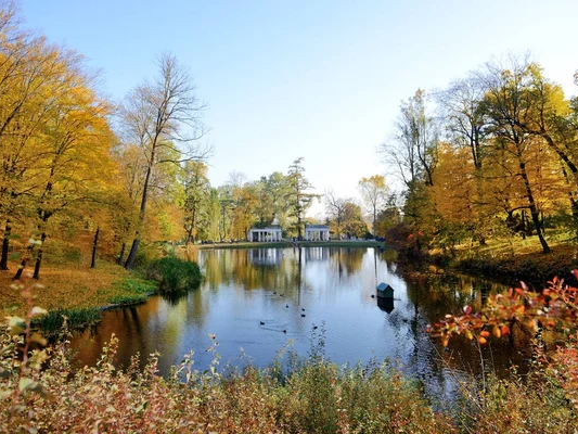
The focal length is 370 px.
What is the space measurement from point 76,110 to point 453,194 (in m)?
20.1

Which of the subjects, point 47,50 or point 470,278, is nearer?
point 47,50

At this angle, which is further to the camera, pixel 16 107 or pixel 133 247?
pixel 133 247

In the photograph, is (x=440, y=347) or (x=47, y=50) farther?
(x=47, y=50)

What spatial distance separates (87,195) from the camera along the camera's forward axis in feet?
47.0

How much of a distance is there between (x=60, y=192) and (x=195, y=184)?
127 feet

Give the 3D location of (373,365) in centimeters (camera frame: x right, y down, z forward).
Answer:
(186, 326, 824)

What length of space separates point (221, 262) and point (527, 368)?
2884 centimetres

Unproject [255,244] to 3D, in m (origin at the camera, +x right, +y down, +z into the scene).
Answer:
(-5.43, 4.45, 59.90)

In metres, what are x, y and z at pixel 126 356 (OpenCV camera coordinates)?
(-4.01, 3.44, 9.14)

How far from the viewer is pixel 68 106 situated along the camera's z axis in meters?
13.3

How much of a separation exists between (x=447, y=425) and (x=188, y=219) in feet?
174

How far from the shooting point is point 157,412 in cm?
266

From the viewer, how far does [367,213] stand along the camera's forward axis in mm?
71270

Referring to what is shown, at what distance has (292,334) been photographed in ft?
37.6

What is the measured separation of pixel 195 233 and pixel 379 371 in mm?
52835

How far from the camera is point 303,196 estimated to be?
62381mm

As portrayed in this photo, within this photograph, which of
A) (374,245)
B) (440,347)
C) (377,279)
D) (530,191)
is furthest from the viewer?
(374,245)

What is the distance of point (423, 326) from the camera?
12.0 m

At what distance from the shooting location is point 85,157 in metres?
13.9

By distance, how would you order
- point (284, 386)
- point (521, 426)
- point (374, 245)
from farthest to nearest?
point (374, 245) → point (284, 386) → point (521, 426)

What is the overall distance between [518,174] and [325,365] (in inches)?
658

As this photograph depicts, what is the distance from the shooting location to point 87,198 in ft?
46.7
